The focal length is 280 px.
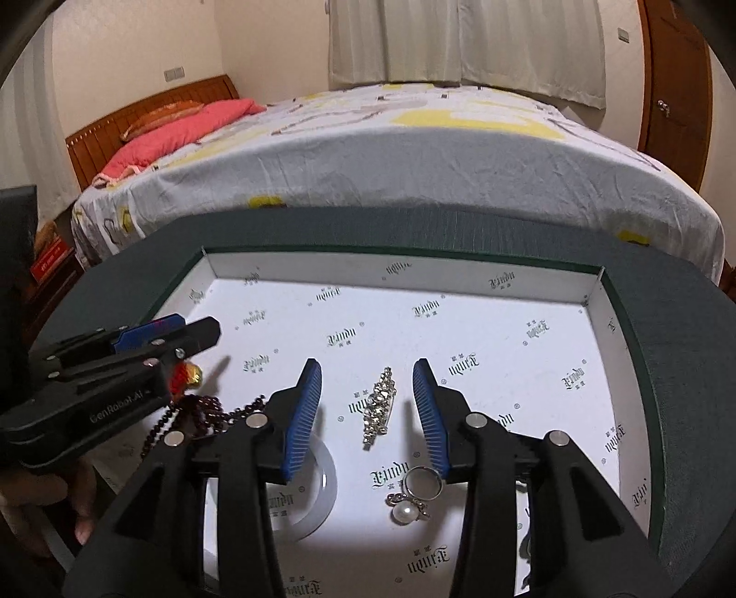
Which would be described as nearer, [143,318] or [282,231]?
[143,318]

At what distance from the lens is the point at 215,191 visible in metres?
0.447

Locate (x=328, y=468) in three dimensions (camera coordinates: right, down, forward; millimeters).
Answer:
(-18, 80, 115)

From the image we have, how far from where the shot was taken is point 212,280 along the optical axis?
24.2 cm

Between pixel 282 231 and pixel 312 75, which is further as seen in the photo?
pixel 312 75

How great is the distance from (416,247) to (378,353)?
72 mm

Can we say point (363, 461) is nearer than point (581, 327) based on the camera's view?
Yes

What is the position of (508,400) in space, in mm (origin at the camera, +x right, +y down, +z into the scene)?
(76, 56, 133)

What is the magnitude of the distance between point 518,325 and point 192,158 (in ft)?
2.301

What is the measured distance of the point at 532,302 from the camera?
17.6cm

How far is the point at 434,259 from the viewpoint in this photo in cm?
18.1

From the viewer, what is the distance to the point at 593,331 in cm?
15.0

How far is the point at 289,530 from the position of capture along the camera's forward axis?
9.4 centimetres

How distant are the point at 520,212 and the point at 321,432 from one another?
1.084ft

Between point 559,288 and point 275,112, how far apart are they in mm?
1266

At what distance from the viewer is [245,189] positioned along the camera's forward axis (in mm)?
424

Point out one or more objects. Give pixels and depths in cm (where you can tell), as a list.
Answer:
- shallow box (414, 265): 18.8 cm
- pearl ring (416, 495)
- white bangle (322, 488)
- rhinestone brooch (380, 405): 14.2 cm

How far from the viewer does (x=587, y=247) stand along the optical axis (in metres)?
0.245
